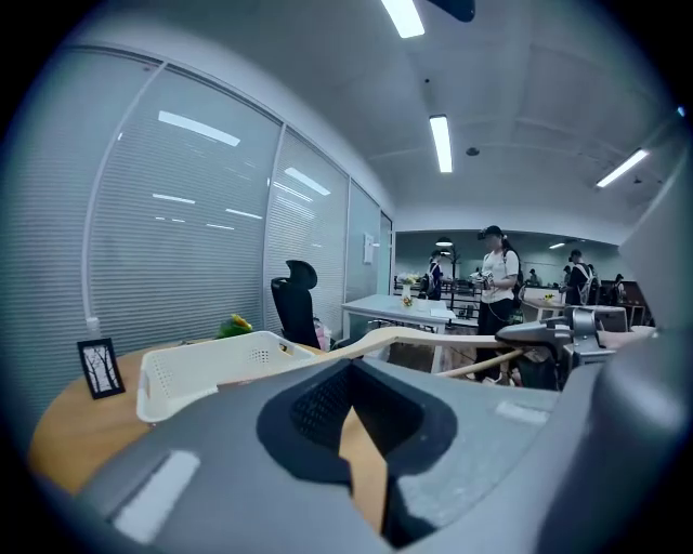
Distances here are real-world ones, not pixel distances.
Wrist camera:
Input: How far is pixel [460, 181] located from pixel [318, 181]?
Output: 3.20 m
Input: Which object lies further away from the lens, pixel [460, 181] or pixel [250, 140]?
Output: pixel [460, 181]
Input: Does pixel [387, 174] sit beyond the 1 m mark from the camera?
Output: yes
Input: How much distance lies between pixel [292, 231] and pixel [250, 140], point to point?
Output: 0.76 m
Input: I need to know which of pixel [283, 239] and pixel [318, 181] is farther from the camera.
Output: pixel [318, 181]
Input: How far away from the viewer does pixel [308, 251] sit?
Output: 1.42 m
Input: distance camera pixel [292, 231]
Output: 1.26 m
